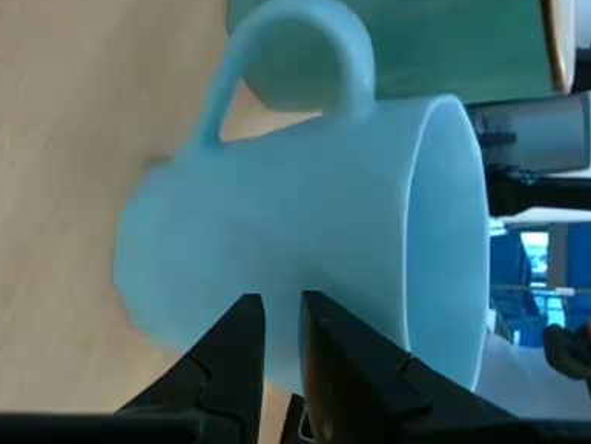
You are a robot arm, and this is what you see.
Could you work out the distance between the spot at (75,252) and the spot at (274,217), in millimetres? No need to be exact. Say it as you would aloud.
sixty-five millimetres
distance camera the spot at (502,128)
Report lengths in millimetres. No need to be exact. Say it as you would aloud.
two thousand eight hundred seventy-six millimetres
More than 64 millimetres between the camera and the spot at (208,234)? Answer yes or no.
yes
What's the depth of the spot at (75,252) in this frame, in millimetres? No need to be exact. Say it as you would aloud.
one hundred forty-five millimetres
Let me know the depth of the spot at (3,186). Report lengths in millimetres. No need to be exact. Say it as you would aloud.
one hundred twenty-five millimetres
in the picture how much farther away the spot at (117,249) is than the spot at (40,381)
Report lengths in millimetres. No need to be exact. Say it as you would aloud.
twenty-six millimetres
How far off is the spot at (274,217) from whoever took this picture, in millimetres? No need to be exact. Say it as you would aloud.
one hundred twenty-seven millimetres
Please estimate how far the spot at (117,249) lies from the spot at (502,128). Report lengths in millimetres. No need to be exact. Say it as you would aloud.
three thousand five millimetres
